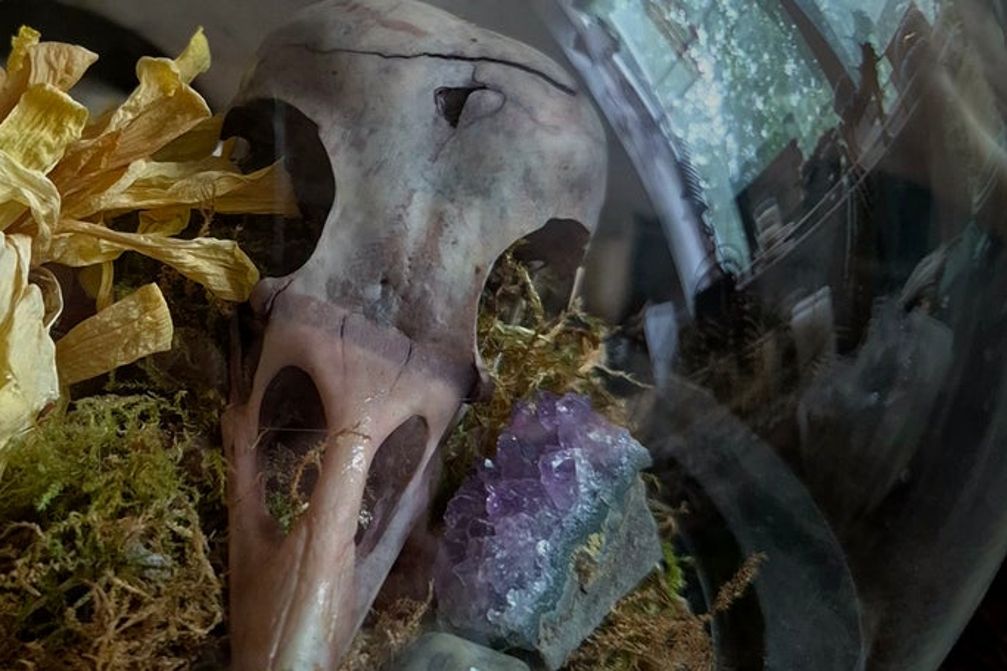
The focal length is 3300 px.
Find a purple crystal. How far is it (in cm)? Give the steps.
Location: (547, 531)
Opposite edges: (499, 642), (597, 409)
Size in pixels = √((597 - 499)² + (642 - 409)²) = 253 px
Actual size ≈ 1.9 cm
Distance from the camera = focal length × actual size / size in pixels = 3300 × 1.9 / 253 = 24.8 cm
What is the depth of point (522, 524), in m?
0.24
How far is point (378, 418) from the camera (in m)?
0.24
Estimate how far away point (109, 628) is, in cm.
23.6
